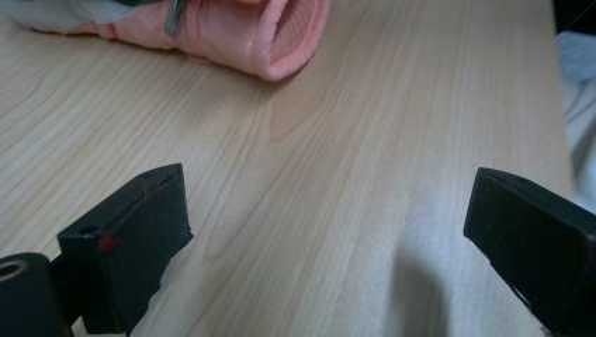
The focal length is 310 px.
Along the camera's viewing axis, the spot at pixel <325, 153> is 0.14 m out.
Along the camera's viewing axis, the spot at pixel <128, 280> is 0.07 m out.
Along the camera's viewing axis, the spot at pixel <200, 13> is 0.14 m out.
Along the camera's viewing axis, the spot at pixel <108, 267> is 0.06 m out.
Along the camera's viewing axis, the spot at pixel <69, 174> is 0.13 m out.
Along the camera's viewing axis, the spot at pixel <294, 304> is 0.10 m out.
